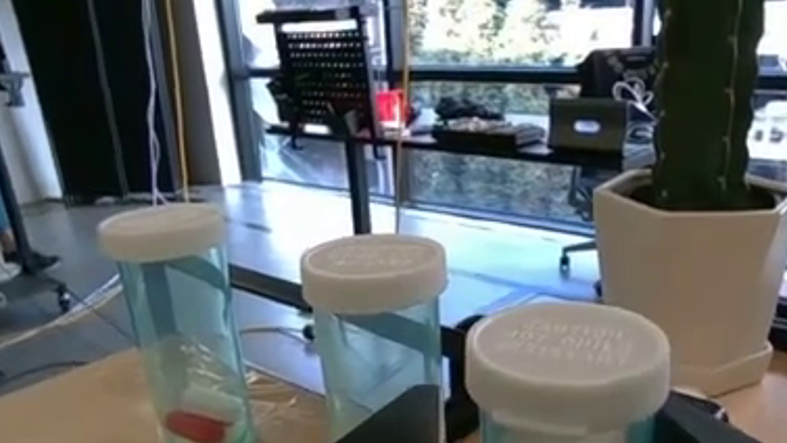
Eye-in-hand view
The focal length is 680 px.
gripper-frame offset to the white cap located at 566,360?
right: 0.1 cm, up: 1.8 cm and back: 1.5 cm
